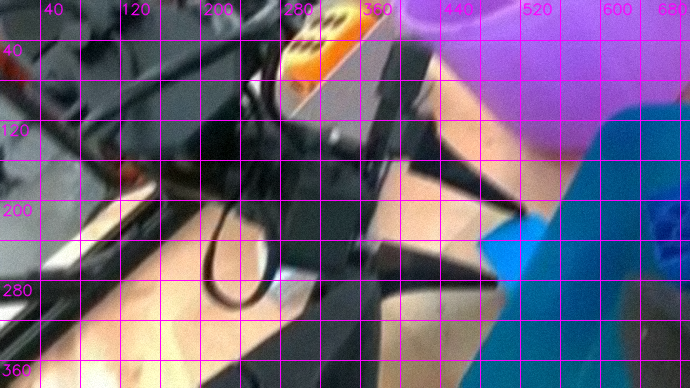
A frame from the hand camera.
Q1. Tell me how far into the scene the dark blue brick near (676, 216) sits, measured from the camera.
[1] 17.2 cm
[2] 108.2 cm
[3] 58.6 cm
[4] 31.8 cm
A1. [4] 31.8 cm

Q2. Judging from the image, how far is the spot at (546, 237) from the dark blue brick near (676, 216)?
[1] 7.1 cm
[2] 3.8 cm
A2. [1] 7.1 cm

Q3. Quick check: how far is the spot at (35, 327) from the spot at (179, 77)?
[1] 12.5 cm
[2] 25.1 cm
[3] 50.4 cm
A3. [3] 50.4 cm

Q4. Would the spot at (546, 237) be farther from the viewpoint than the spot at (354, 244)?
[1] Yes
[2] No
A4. [2] No

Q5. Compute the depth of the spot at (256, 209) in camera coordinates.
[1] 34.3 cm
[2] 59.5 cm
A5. [1] 34.3 cm

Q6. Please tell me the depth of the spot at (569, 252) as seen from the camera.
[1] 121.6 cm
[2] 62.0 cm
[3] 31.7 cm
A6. [3] 31.7 cm

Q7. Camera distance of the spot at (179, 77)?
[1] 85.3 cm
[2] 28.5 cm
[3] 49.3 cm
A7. [2] 28.5 cm

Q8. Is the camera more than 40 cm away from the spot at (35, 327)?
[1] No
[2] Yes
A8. [2] Yes

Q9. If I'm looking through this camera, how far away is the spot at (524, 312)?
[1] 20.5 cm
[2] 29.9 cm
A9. [2] 29.9 cm

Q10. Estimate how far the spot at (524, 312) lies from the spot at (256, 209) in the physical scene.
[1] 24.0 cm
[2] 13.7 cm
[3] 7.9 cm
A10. [2] 13.7 cm

